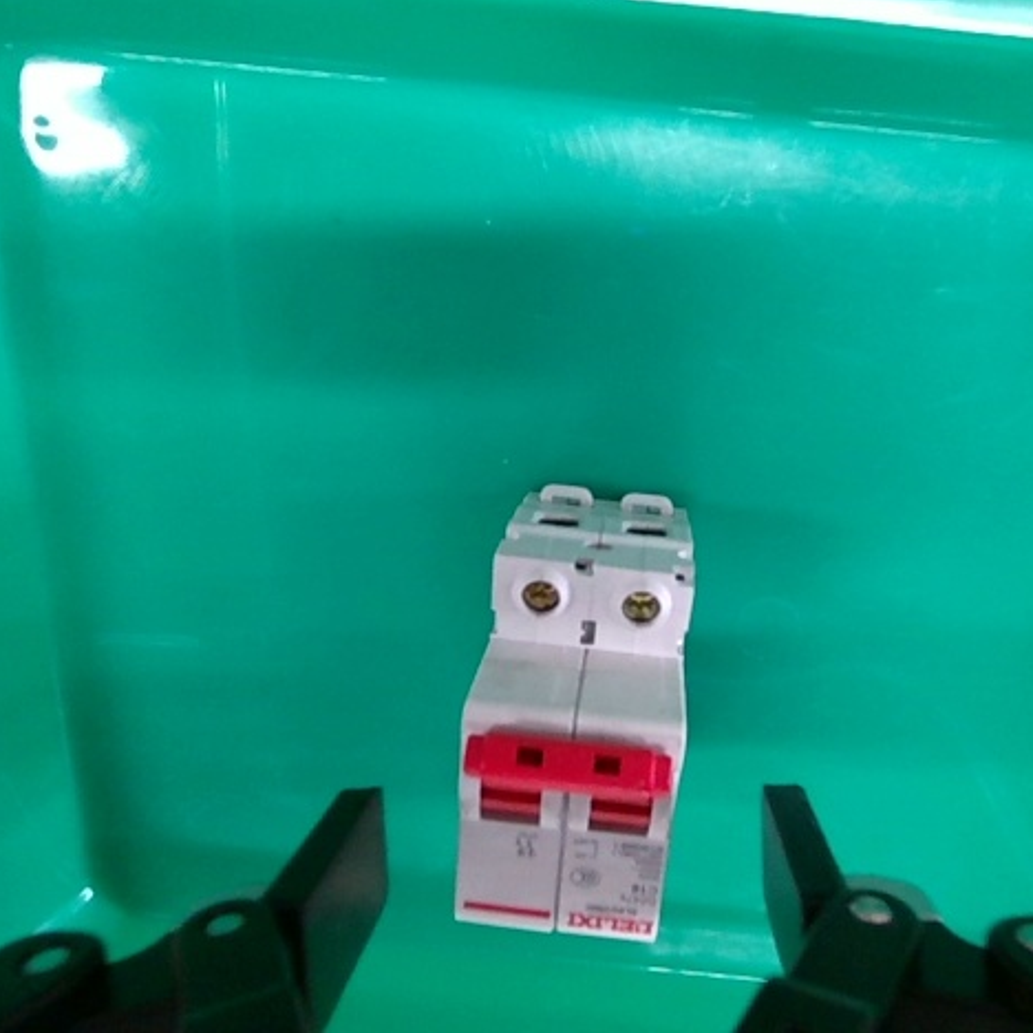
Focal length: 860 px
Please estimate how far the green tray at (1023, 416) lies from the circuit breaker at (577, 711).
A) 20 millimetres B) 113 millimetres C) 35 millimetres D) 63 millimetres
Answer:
B
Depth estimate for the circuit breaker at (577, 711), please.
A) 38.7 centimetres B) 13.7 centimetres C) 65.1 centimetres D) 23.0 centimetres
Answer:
B
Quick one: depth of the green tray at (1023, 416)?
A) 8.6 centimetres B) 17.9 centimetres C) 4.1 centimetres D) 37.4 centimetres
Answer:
B
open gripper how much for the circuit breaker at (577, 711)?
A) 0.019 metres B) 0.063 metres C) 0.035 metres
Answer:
C
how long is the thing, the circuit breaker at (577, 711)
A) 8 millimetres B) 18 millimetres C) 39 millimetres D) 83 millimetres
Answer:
D
